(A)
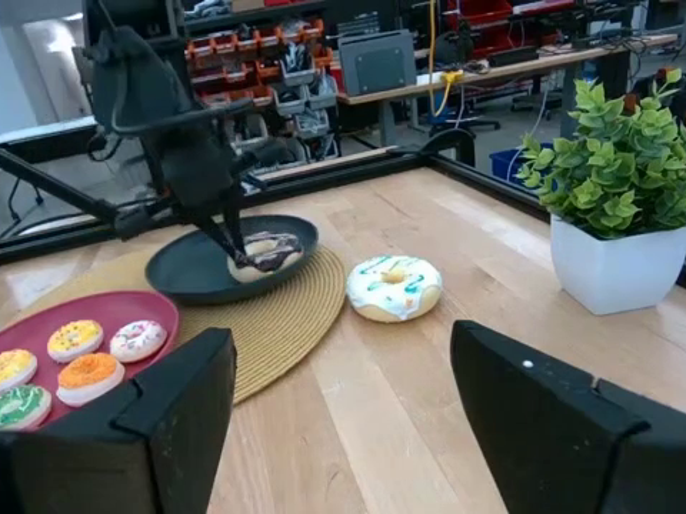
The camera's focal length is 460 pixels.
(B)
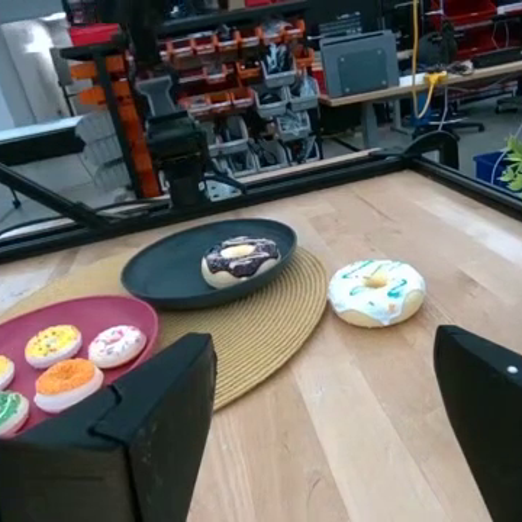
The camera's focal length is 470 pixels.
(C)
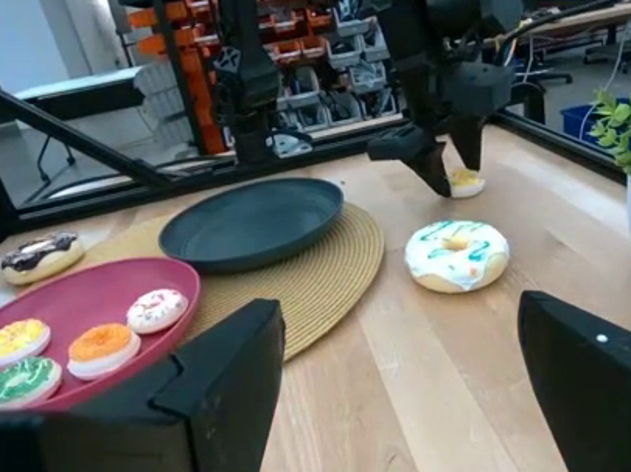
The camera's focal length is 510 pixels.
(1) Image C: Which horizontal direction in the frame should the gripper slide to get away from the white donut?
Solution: left
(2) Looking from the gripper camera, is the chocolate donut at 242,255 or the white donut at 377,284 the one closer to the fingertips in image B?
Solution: white donut
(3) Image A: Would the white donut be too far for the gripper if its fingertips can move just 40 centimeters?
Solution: no
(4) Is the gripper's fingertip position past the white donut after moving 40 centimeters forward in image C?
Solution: yes
